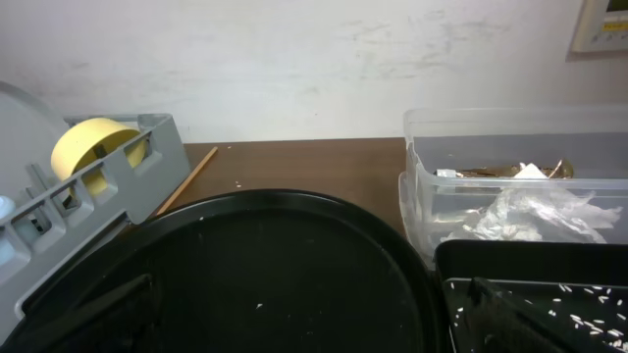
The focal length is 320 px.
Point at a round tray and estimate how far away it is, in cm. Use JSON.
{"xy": [293, 265], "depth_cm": 33.5}
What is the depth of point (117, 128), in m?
0.410
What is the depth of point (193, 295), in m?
0.310
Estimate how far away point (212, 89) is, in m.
0.610
